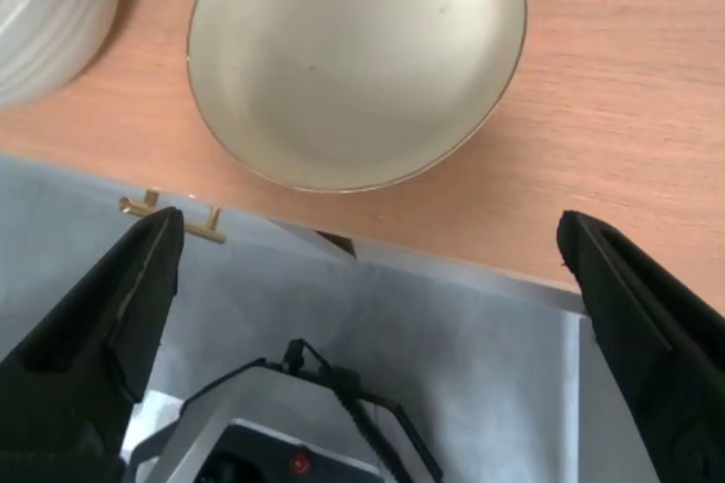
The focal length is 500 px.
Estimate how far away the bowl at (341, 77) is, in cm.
22.7
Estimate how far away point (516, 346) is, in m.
0.900
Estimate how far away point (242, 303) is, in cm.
104.0
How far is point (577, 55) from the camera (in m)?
0.227
